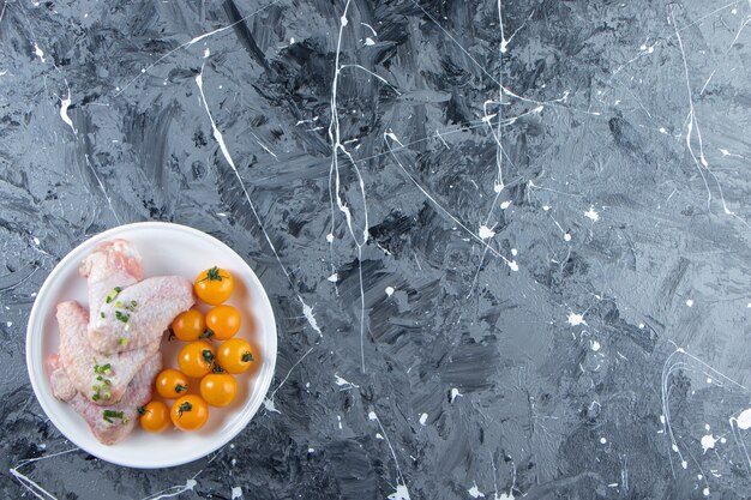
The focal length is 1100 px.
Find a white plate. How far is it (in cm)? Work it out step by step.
Location: (156, 263)
Edges: (98, 457), (211, 236)
Apparent size = √((211 − 98)² + (457 − 236)²) = 248 px
Real size ≈ 22.0 cm
Distance = focal length × real size ÷ apparent size = 1100 × 22.0 ÷ 248 = 97.6 cm
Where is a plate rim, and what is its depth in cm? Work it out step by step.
Location: (40, 317)
Edges: (37, 293), (260, 405)
Apparent size = √((260 − 37)² + (405 − 293)²) = 250 px
Real size ≈ 22.0 cm
Distance = focal length × real size ÷ apparent size = 1100 × 22.0 ÷ 250 = 96.8 cm
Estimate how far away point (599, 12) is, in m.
1.05
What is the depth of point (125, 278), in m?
0.95
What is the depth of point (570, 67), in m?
1.05
